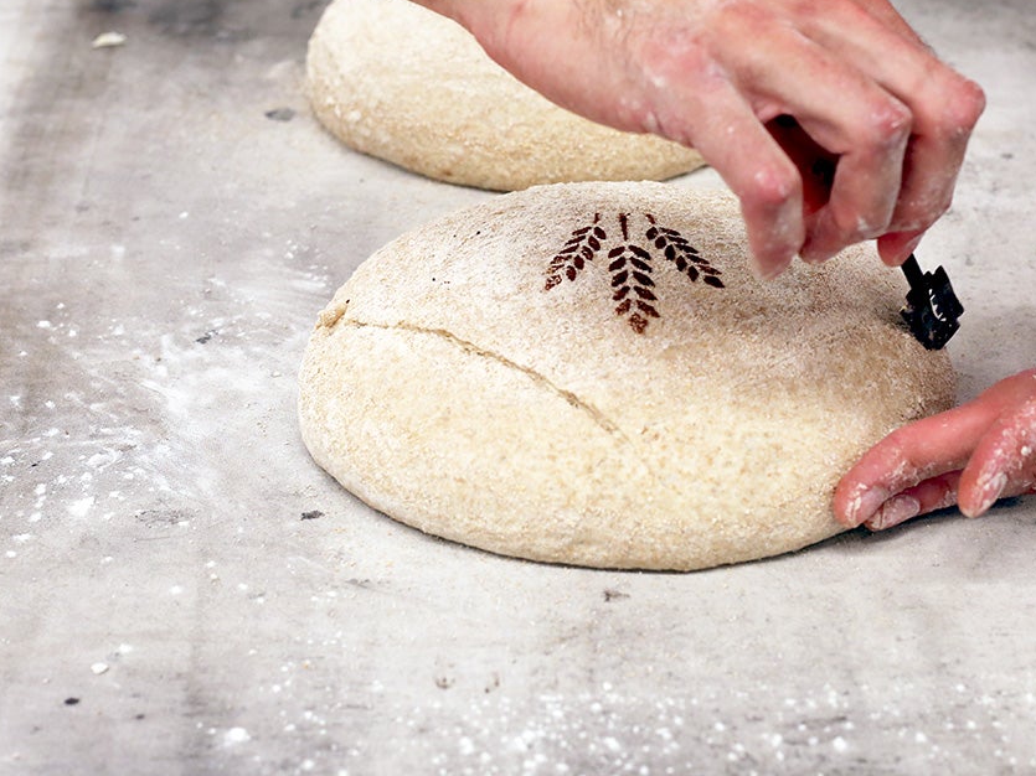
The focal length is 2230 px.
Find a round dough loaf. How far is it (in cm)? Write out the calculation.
Position in the image: (608, 379)
Edge pixels: (300, 374), (952, 383)
Size in pixels = √((952 − 300)² + (383 − 374)²) = 652 px
Actual size ≈ 26.5 cm
Depth = focal length × actual size ÷ size in pixels = 2230 × 26.5 ÷ 652 = 90.6 cm
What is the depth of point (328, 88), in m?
1.17
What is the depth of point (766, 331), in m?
0.91
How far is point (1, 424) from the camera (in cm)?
97.6
